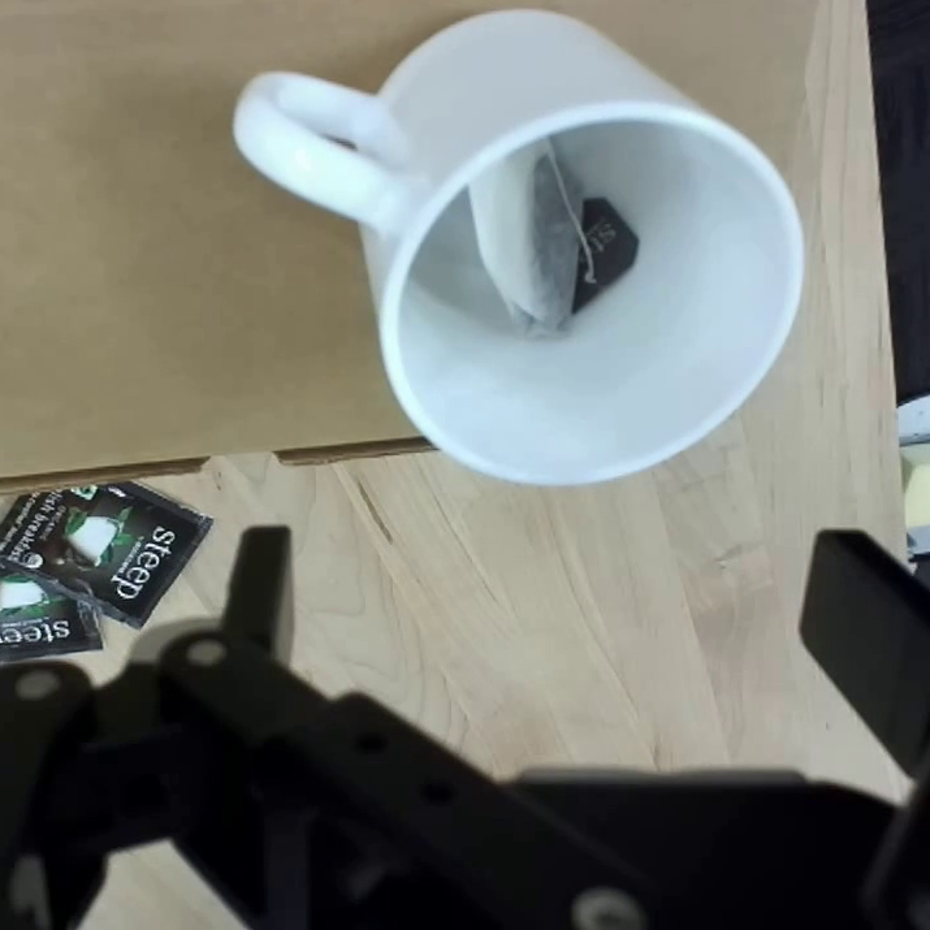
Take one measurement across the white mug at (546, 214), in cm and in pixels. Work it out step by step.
Physical size ≈ 6.5 cm
Opposite edges: (378, 320), (708, 113)
Size in pixels = sqrt((708 - 378)^2 + (320 - 113)^2) = 390 px
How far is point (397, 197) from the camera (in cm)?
17.3
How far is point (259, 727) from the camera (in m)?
0.096
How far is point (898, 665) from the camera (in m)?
0.133
